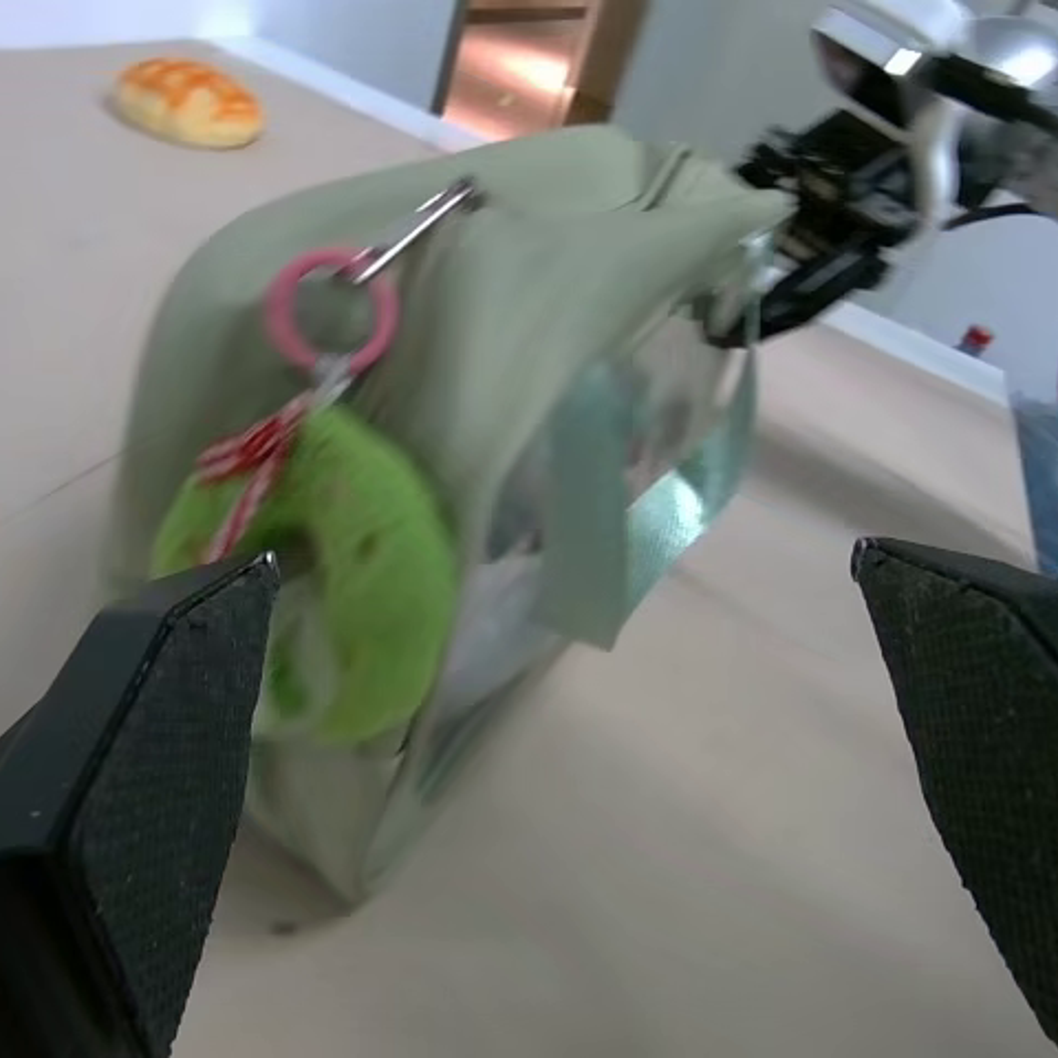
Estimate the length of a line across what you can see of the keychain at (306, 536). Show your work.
Physical size ≈ 8.4 cm
Opposite edges: (297, 733), (321, 251)
Size in pixels = √((321 - 297)² + (733 - 251)²) = 483 px
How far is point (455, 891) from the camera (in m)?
0.231
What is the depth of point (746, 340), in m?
0.278
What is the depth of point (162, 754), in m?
0.069
